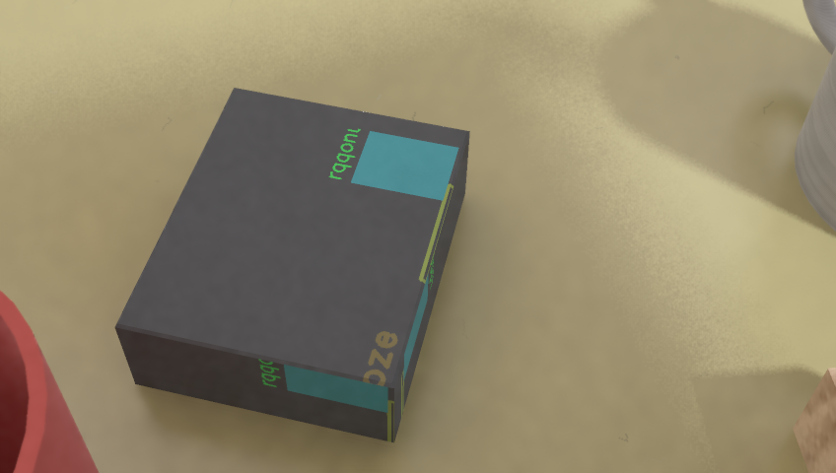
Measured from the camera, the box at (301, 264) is 29.8 centimetres away.
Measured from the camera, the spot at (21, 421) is 24.6 centimetres away.
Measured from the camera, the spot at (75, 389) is 30.8 centimetres away.
